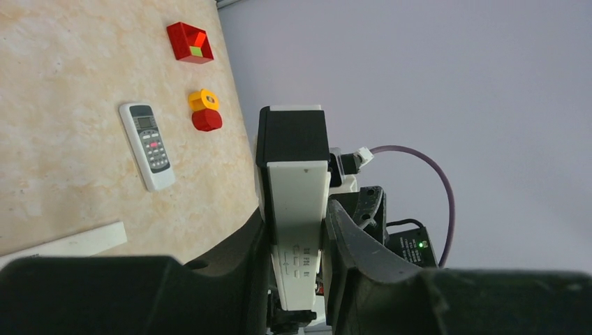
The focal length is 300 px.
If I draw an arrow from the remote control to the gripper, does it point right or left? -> Right.
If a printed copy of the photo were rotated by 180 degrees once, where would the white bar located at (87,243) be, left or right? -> Right.
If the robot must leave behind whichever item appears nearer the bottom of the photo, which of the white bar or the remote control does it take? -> The remote control.
